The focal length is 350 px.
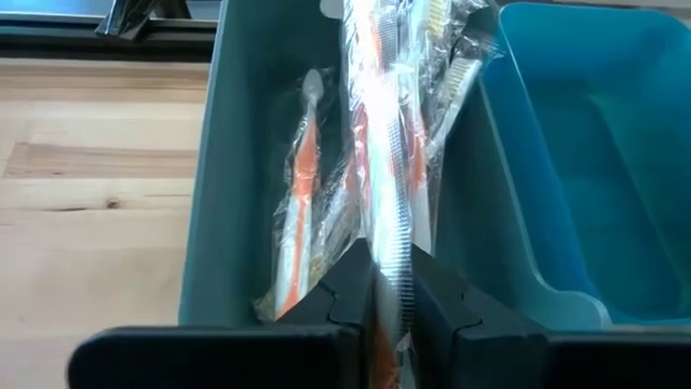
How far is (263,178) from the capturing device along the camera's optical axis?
208mm

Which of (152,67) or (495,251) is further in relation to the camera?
(152,67)

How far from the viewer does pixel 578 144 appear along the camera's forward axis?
0.833ft

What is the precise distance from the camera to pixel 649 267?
0.218 metres

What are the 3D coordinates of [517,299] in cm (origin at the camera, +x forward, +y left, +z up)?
(16.2, -7.9, -4.8)

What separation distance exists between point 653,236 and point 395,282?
0.770 ft

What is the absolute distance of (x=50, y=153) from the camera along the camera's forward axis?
0.205m

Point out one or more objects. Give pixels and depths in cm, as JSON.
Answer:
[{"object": "wrapped orange toothbrush", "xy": [384, 162], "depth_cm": 11.0}]

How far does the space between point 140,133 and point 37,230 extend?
7.6 centimetres

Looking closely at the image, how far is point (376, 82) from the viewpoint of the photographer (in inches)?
4.76

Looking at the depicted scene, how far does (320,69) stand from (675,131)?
233mm

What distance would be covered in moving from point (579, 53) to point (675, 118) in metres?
0.072

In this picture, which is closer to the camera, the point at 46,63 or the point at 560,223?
the point at 560,223

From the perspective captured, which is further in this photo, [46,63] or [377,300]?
[46,63]

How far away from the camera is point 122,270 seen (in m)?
0.183

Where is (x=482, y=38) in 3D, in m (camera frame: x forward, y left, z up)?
(0.193, -0.075, 0.088)

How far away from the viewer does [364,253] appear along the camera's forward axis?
0.090m

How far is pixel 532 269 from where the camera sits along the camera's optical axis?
154 mm
